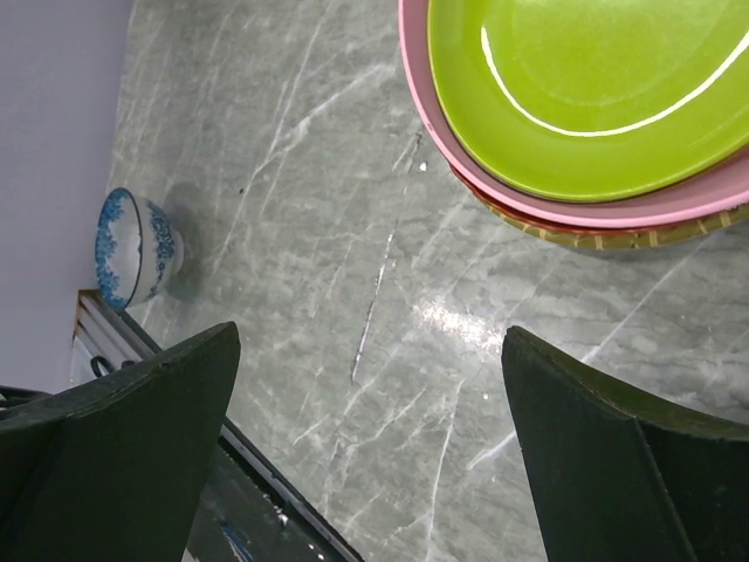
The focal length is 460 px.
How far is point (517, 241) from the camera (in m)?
0.237
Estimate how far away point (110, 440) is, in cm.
8.1
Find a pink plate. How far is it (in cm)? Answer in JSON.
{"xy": [716, 190], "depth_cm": 14.6}
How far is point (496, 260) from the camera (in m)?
0.245
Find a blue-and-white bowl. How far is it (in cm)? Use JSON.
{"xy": [149, 233], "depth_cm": 41.2}
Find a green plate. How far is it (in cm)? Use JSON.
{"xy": [583, 100], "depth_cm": 17.6}
